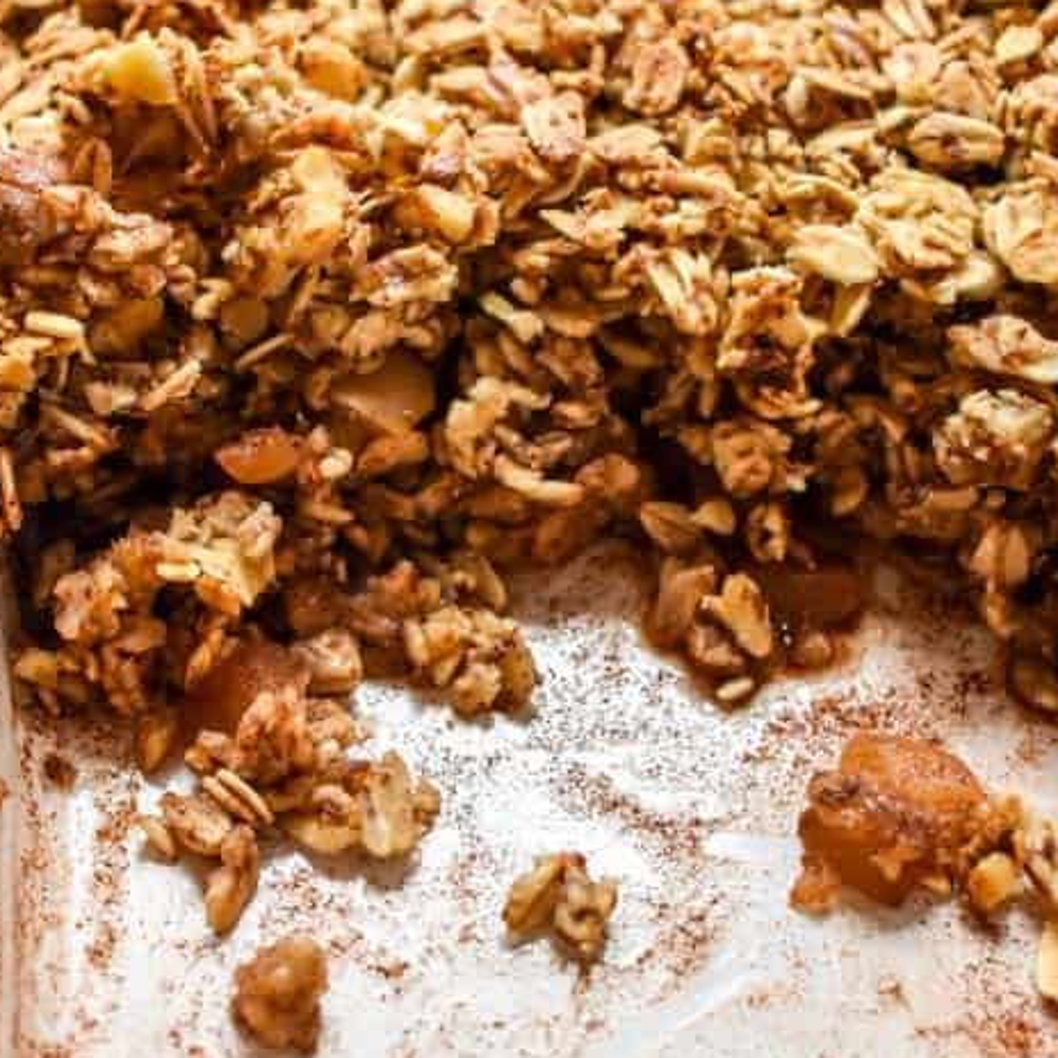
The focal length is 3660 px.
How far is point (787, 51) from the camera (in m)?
0.469
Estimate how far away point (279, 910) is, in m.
0.440
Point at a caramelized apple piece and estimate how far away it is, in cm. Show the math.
Location: (885, 824)
Edge pixels: (792, 890), (967, 769)
Size in pixels = sqrt((967 - 792)^2 + (890 - 769)^2) = 213 px
Real size: about 2.6 cm
Distance = focal length * real size / size in pixels = 3660 * 2.6 / 213 = 44.7 cm
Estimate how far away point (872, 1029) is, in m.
0.432
